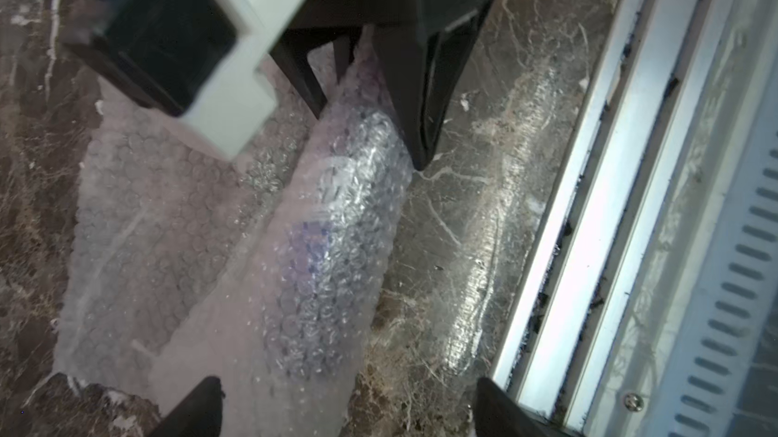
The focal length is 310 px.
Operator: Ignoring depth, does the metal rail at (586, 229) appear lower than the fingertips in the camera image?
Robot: No.
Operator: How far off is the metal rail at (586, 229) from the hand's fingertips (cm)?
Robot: Roughly 18.3 cm.
